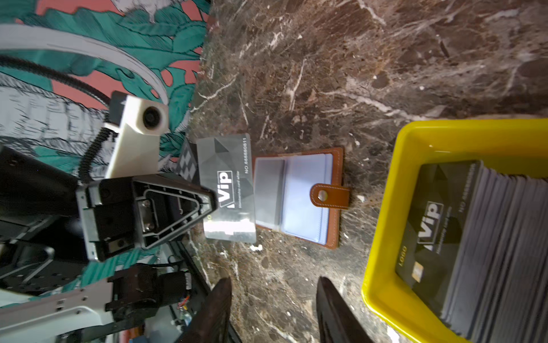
1. do i go right to grab the yellow tray at (385, 208)? True or false?
True.
2. Identify whether the tan leather card holder at (299, 196) is left or right of the gripper in the image.
Right.
3. Teleop check: in the wrist view, should I jog up or down to line up with the yellow tray at (385, 208), and how far? In mm, please.
Up: 5 mm.
4. If the hand keeps moving straight where it points, how far until the fingertips are level with the yellow tray at (385, 208)? In mm, please.
Around 54 mm.
5. Would the tan leather card holder at (299, 196) remain out ahead of the end effector after it moves 94 mm forward? True or false?
True.
